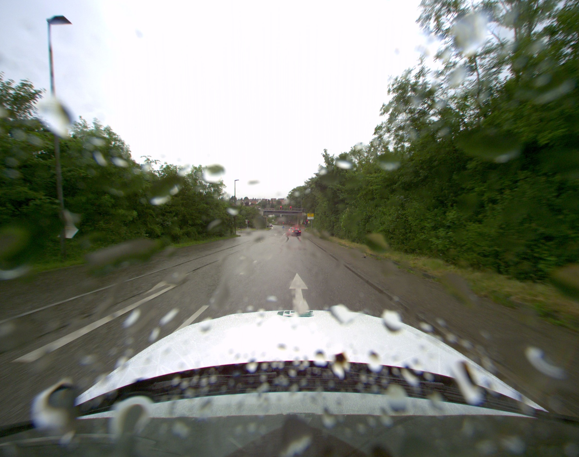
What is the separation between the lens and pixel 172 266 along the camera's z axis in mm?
8963

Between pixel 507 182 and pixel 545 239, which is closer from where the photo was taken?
pixel 545 239

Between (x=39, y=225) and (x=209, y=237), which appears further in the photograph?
(x=209, y=237)

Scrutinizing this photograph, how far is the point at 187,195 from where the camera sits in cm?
2285

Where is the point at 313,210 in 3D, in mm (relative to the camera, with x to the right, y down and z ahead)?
(7414, -5546, 66775)

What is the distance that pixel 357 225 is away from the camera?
17937 millimetres

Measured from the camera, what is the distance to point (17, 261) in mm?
9255

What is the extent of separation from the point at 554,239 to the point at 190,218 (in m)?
24.7

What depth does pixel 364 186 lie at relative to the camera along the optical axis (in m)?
18.5

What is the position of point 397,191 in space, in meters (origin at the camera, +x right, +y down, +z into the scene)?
(6.70, -2.26, 13.57)

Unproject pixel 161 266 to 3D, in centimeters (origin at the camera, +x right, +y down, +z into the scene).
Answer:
(-519, 150, 902)

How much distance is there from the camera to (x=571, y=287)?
427 centimetres

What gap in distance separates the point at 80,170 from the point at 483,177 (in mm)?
18094

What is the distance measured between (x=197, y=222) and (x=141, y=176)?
34.9 feet

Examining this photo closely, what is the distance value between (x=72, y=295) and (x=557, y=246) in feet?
34.7

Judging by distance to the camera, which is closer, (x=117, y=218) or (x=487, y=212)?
(x=487, y=212)

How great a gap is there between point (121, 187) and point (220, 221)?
18.9m

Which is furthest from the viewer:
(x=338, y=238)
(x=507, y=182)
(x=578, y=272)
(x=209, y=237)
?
(x=209, y=237)

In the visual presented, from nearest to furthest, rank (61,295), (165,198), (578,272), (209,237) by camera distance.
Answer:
1. (578,272)
2. (61,295)
3. (165,198)
4. (209,237)

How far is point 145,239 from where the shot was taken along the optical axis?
49.4 ft

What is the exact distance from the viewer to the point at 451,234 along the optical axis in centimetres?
743

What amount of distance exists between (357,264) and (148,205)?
16.3m

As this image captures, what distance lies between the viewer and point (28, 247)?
29.3ft
